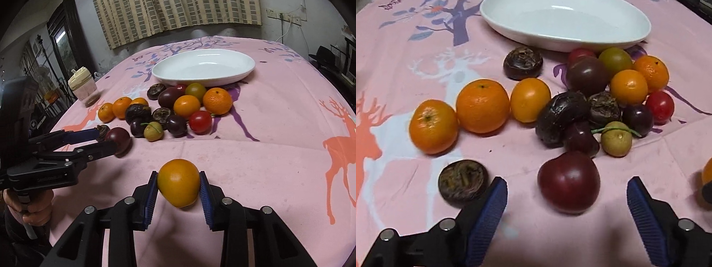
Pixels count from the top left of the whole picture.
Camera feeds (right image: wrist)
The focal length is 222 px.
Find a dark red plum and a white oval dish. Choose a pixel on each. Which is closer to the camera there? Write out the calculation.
Dark red plum: pixel (569, 182), depth: about 12.4 cm
White oval dish: pixel (563, 22), depth: about 31.0 cm
Depths: 12.4 < 31.0
Closer to the camera: dark red plum
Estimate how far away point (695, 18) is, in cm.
43.2
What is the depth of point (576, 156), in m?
0.133
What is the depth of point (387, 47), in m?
0.241
